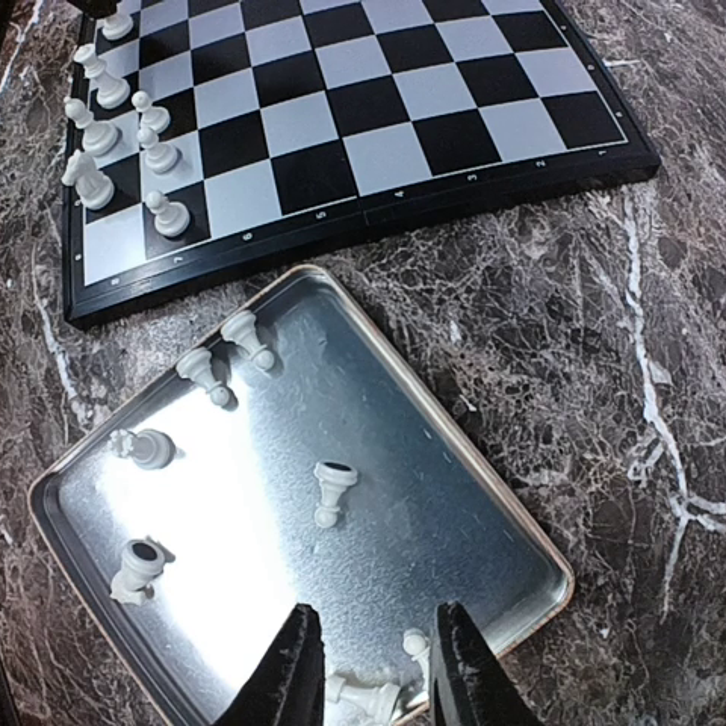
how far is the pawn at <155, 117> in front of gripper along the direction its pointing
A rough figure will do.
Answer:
7 inches.
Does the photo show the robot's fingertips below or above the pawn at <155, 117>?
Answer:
In the photo, the robot's fingertips are below the pawn at <155, 117>.
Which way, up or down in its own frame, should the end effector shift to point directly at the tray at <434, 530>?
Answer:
It's down in the gripper's frame.
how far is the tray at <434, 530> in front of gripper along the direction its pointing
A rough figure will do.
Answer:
3 inches.
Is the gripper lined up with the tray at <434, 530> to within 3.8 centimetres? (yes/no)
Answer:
No.
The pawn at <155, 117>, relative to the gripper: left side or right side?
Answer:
Left, as far as I can tell.
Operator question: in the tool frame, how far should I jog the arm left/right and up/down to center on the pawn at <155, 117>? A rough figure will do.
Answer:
Go 4 inches left and 4 inches up.
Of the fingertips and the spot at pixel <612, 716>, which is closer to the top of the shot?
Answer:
The fingertips are nearer the top of the shot than the spot at pixel <612, 716>.
